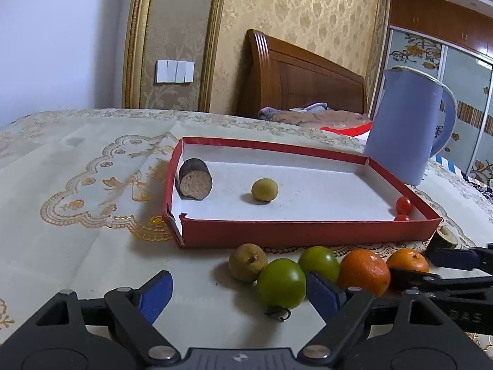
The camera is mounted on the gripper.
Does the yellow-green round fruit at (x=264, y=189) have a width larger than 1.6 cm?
Yes.
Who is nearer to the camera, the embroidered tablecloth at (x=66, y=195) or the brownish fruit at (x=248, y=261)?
The brownish fruit.
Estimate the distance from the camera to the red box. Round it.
Approx. 21 cm.
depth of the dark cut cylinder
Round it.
Approx. 27 cm.
